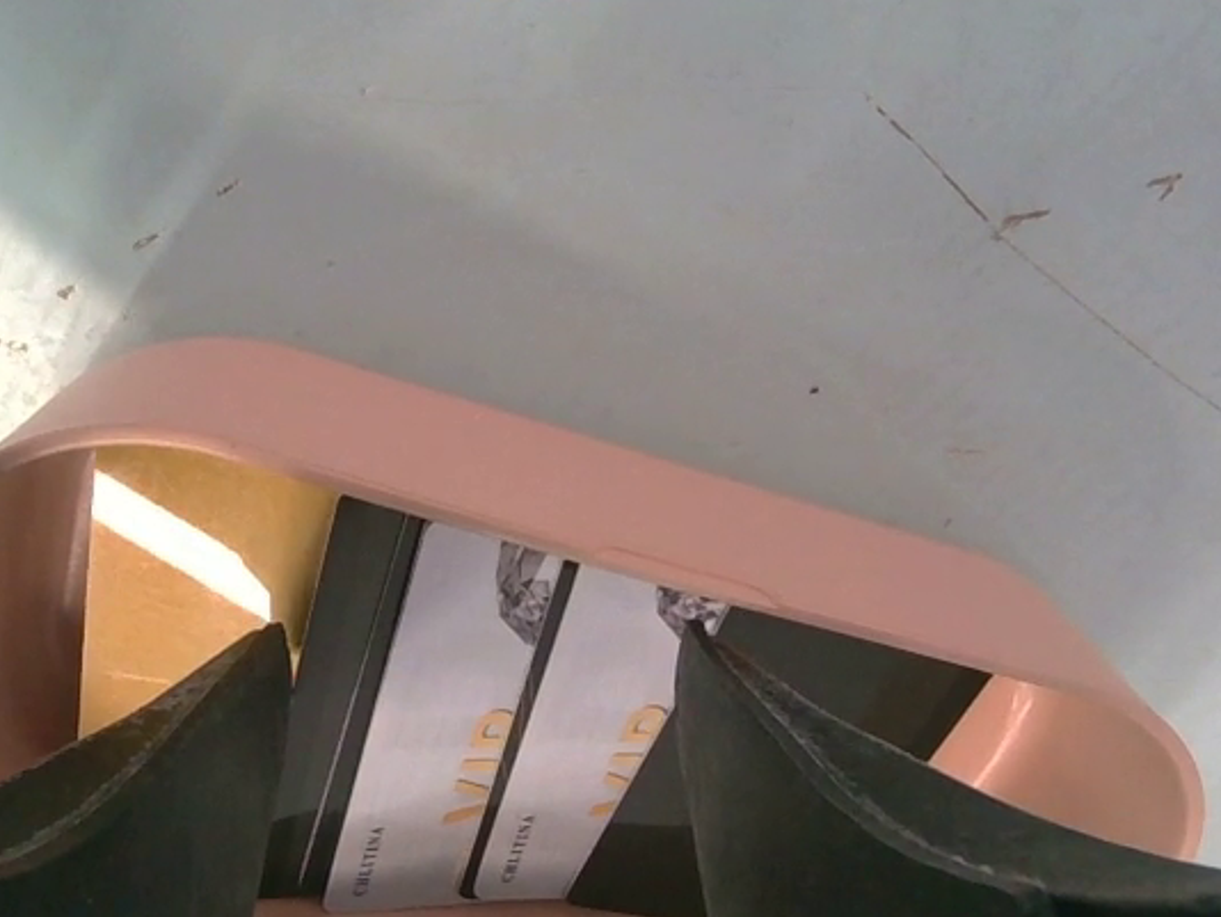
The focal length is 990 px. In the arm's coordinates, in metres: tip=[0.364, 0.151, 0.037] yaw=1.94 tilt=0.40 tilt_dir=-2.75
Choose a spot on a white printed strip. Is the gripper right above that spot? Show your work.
White printed strip: pixel (456, 664)
Going straight down, the gripper lands at: (478, 628)
Error right in the picture ≈ -0.004 m
Error up in the picture ≈ -0.007 m
Picture right, in the arm's axes = (cos(yaw), sin(yaw)) = (cos(1.94), sin(1.94)) = (-0.361, 0.933)
Picture up, in the arm's axes = (-sin(yaw), cos(yaw)) = (-0.933, -0.361)
Move = error right × picture right + error up × picture up = -0.004 × (-0.361, 0.933) + (-0.007) × (-0.933, -0.361) = (0.008, -0.001) m
Target = tip + move = (0.364, 0.151) + (0.008, -0.001) = (0.372, 0.150) m
Length of the move = √(0.008² + (-0.001)²) = 0.008 m
Lined up (within 0.02 m)? 0.008 < 0.02, so yes
